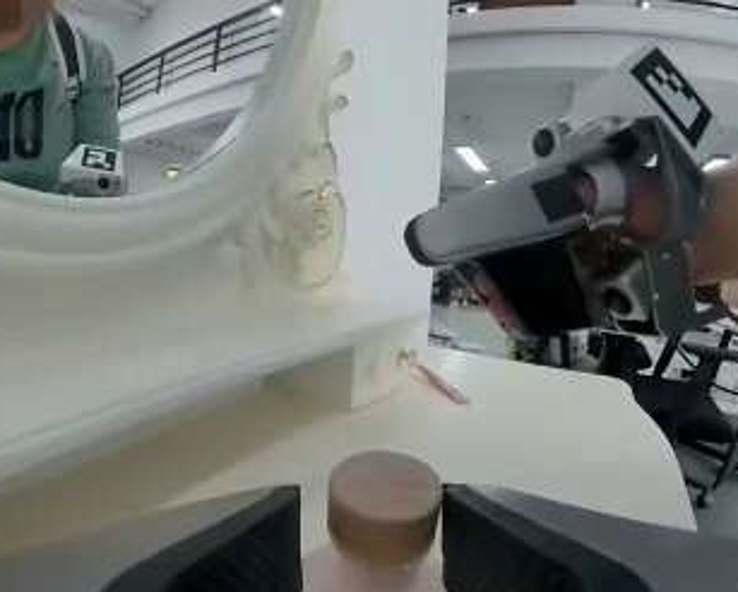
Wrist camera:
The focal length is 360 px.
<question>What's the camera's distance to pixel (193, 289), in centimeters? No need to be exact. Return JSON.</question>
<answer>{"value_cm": 30}</answer>
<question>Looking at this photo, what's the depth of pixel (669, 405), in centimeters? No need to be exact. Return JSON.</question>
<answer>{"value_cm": 108}</answer>
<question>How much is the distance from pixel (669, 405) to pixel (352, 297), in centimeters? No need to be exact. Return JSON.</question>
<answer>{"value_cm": 133}</answer>
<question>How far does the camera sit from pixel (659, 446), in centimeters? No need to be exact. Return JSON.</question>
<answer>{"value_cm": 28}</answer>
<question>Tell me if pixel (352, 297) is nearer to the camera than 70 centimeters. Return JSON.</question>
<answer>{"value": true}</answer>
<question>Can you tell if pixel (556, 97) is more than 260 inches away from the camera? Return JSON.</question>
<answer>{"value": false}</answer>
